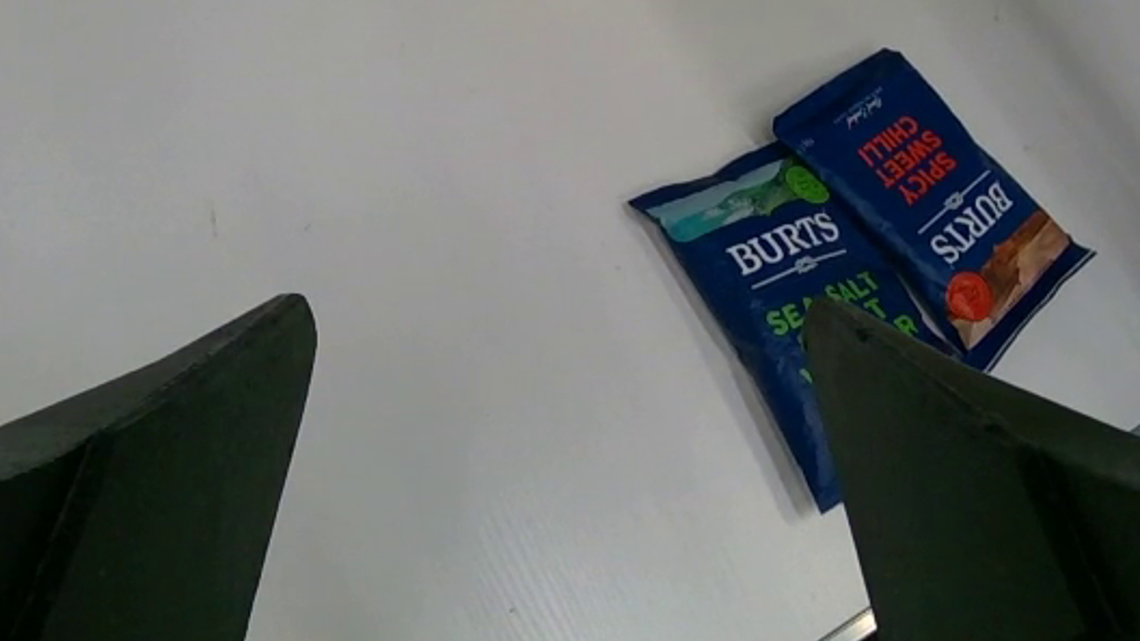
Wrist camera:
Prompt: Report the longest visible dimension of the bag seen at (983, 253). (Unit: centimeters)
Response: approx. 19.1 cm

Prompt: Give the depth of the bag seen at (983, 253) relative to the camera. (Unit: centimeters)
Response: approx. 51.4 cm

